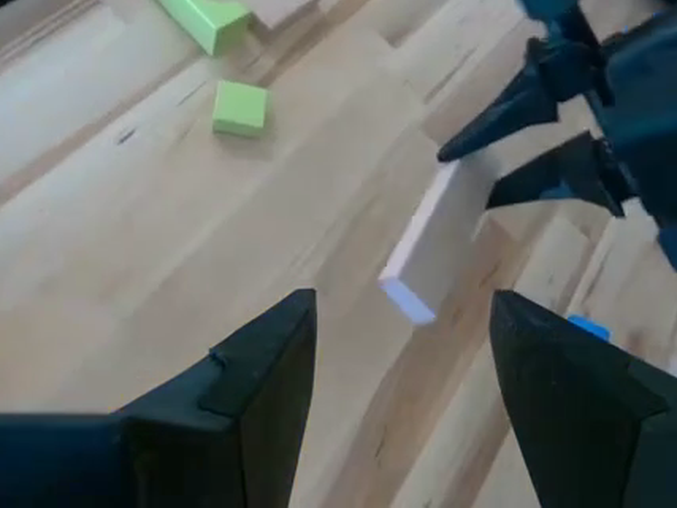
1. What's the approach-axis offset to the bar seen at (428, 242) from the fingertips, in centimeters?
Approximately 12.5 cm.
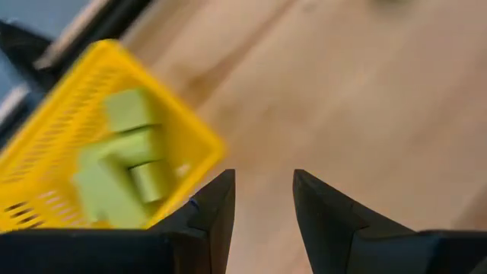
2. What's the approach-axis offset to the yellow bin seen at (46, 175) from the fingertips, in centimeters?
Approximately 9.1 cm.
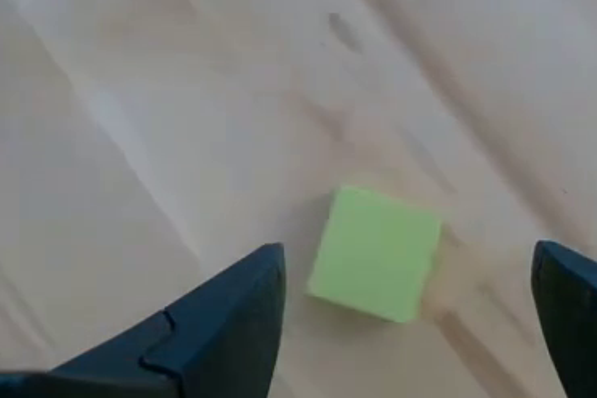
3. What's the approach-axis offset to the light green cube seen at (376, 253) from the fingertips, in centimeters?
Approximately 2.7 cm.
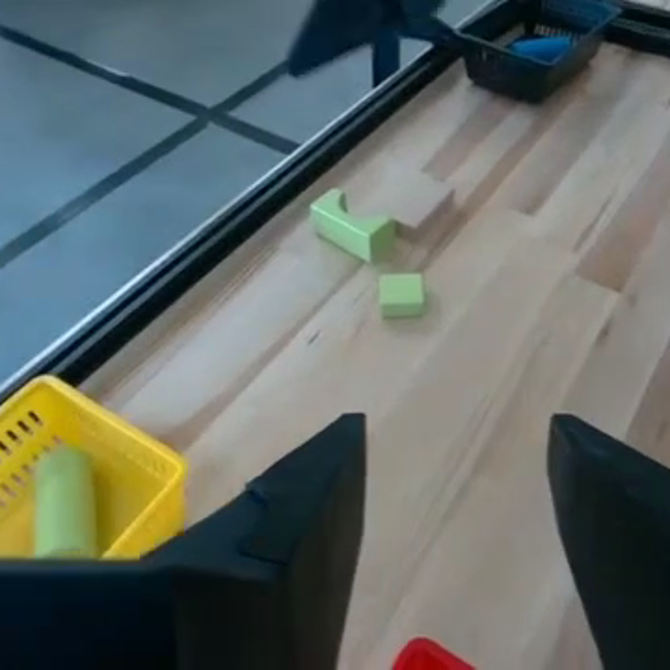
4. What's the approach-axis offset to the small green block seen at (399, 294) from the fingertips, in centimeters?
Approximately 32.0 cm.
